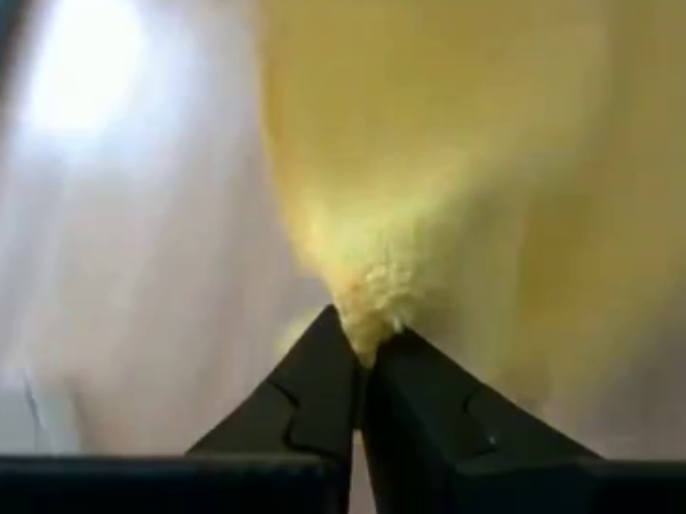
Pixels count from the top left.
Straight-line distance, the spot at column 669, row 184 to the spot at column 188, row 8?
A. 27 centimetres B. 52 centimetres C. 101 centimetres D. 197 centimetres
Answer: A. 27 centimetres
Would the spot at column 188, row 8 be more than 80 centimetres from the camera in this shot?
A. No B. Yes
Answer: A. No
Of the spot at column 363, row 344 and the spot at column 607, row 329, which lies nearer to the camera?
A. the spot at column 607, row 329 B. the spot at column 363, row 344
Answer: B. the spot at column 363, row 344
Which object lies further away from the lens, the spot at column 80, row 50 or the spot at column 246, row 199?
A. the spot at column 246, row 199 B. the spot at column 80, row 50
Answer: B. the spot at column 80, row 50
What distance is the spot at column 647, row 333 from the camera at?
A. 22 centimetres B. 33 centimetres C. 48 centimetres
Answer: A. 22 centimetres
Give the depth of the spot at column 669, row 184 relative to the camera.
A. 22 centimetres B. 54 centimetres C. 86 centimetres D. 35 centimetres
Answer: A. 22 centimetres
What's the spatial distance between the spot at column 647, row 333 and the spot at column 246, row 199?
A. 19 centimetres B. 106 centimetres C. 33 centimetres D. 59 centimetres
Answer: A. 19 centimetres
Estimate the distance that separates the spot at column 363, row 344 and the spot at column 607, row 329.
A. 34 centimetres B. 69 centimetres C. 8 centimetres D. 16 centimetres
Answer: D. 16 centimetres
